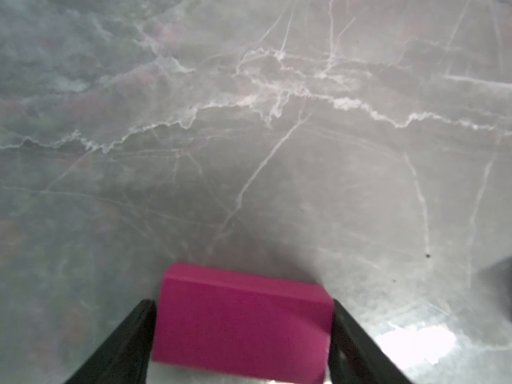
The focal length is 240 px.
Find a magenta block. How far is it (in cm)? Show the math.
Location: (238, 324)
Opposite edges: (158, 311), (330, 338)
Apparent span = √((330 − 158)² + (338 − 311)²) = 174 px
Real span ≈ 5.9 cm
Distance = focal length × real span / apparent span = 240 × 5.9 / 174 = 8.1 cm
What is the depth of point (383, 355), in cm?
6.5
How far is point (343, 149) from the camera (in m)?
0.102
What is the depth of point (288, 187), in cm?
10.1
